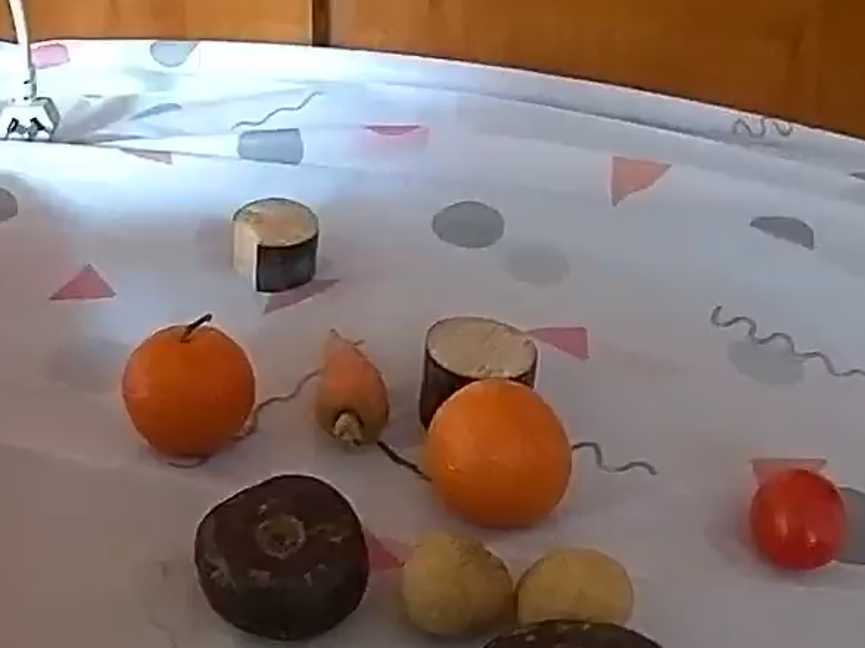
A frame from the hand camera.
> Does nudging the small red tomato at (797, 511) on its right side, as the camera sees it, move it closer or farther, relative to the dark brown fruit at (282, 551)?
Closer
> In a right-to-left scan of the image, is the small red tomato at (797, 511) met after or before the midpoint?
Before
